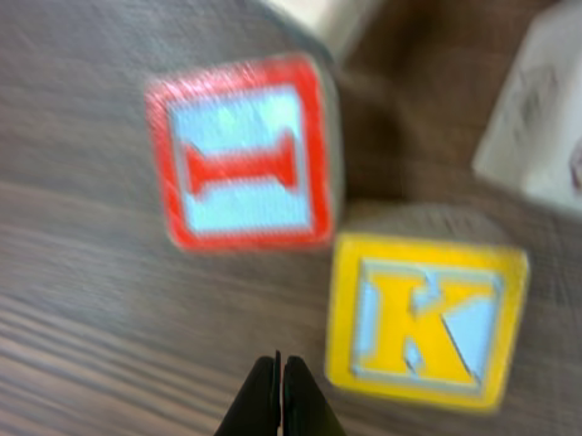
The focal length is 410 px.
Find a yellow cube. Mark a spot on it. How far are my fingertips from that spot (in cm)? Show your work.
Where the fingertips would meet: pixel (279, 376), depth ≈ 9.5 cm
Yellow cube: pixel (428, 295), depth ≈ 6.7 cm
Ahead = object depth - fingertip depth = 6.7 - 9.5 = -2.8 cm
Right of the fingertips ≈ 2.4 cm
Down from the fingertips ≈ -2.3 cm
Straight-line distance = √(ahead² + right² + down²) = √((-2.8)² + 2.4² + (-2.3)²) = 4.3 cm
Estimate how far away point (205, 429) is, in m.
0.122
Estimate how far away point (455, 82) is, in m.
0.084
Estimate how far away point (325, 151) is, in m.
0.065
